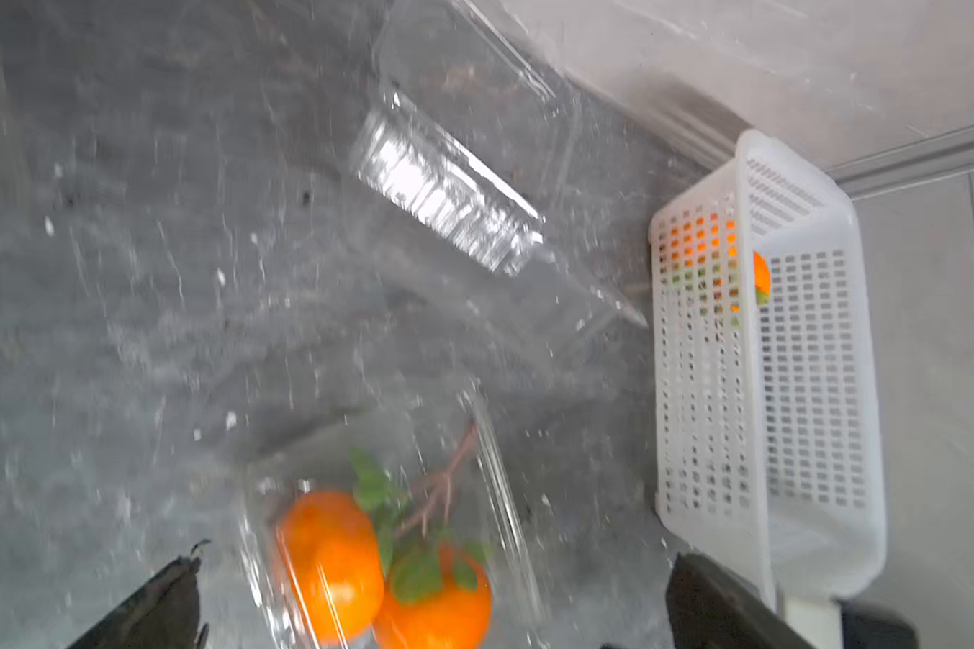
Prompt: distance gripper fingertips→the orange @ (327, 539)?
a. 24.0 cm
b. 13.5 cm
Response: b.

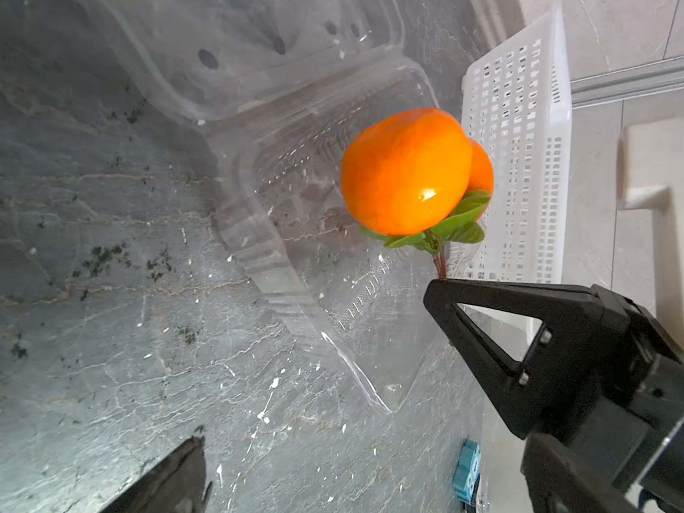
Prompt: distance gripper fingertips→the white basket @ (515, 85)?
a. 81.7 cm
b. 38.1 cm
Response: b.

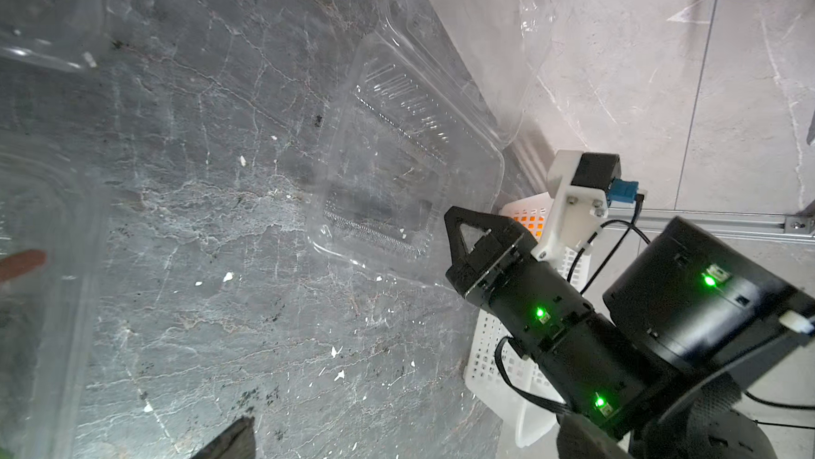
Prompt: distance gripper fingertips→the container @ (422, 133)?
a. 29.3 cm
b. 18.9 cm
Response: a.

